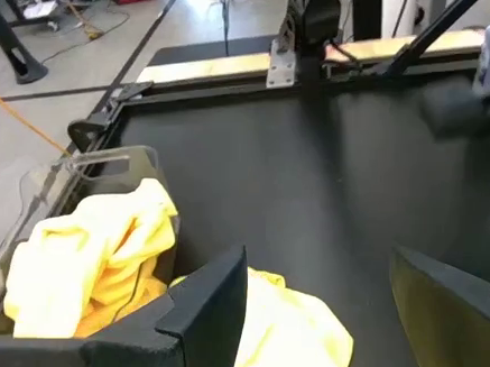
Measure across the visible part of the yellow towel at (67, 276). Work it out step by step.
Real size ≈ 17.8 cm
Endpoints: (5, 309), (171, 222)
Size in the image = √((171 − 5)² + (309 − 222)²) = 187 px
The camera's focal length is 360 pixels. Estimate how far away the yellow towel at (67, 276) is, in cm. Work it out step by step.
Distance from the camera = focal length × real size ÷ size in the image = 360 × 17.8 ÷ 187 = 34.3 cm
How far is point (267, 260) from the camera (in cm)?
42.6
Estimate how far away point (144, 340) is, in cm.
5.6
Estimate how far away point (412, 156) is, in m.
0.511
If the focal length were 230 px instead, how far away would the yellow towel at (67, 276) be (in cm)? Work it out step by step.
Distance from the camera = focal length × real size ÷ size in the image = 230 × 17.8 ÷ 187 = 21.9 cm
